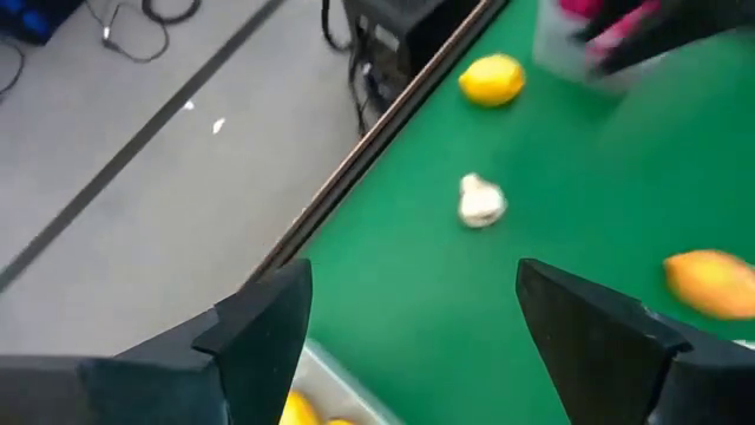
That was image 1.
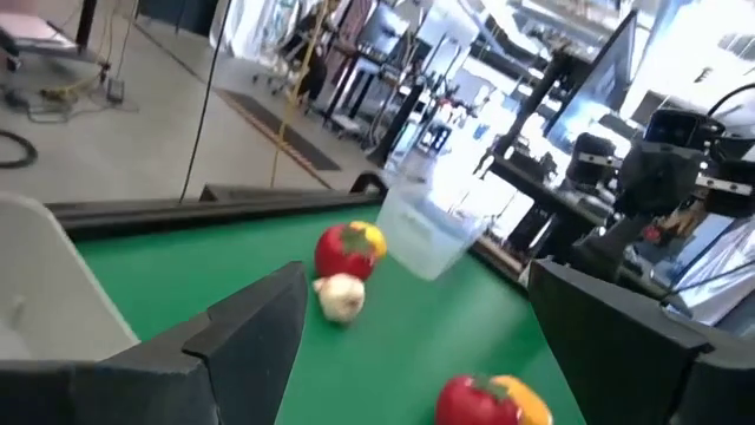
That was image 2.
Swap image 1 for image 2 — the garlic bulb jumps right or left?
left
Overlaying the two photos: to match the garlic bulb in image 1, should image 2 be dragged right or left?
right
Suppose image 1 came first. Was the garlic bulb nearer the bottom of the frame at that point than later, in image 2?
no
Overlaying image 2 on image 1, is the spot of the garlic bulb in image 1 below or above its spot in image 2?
above
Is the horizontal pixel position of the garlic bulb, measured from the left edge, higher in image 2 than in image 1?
no
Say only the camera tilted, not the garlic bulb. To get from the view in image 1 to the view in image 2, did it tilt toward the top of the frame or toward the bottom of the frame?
toward the top of the frame
